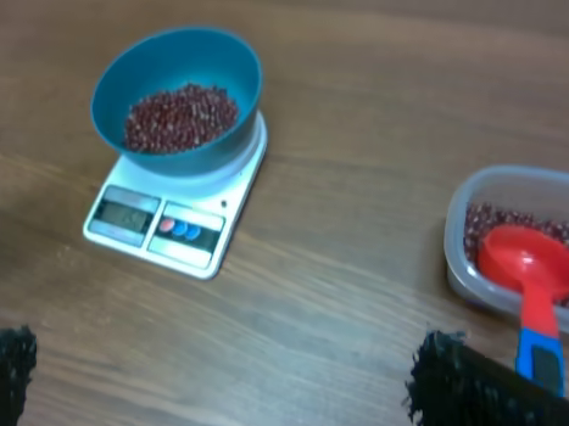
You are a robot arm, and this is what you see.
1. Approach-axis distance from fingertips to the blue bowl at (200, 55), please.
The blue bowl at (200, 55): 15.4in.
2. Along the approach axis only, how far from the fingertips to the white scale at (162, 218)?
11.3in ahead.
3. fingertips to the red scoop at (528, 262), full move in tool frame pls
Move the gripper 9.2in right, 3.8in down and 7.5in forward.
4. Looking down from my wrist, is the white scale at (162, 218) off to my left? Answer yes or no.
yes
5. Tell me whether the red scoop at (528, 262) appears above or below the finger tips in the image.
In the image, the red scoop at (528, 262) is above the finger tips.
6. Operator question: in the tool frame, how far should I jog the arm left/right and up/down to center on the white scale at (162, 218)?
The gripper should go 2.7in left and 4.3in down.
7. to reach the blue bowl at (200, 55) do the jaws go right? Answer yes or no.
no
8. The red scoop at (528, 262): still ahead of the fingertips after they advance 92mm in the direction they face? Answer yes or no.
yes
